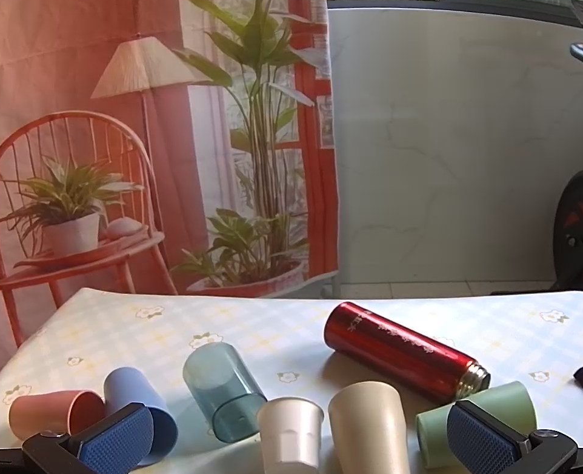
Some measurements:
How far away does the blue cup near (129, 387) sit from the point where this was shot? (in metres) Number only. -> 0.452
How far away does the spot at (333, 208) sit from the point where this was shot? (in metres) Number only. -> 1.336
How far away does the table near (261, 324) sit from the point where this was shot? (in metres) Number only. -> 0.657
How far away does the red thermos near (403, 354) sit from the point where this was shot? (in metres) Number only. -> 0.483
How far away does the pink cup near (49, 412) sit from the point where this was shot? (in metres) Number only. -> 0.424
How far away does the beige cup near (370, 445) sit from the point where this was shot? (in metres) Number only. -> 0.359
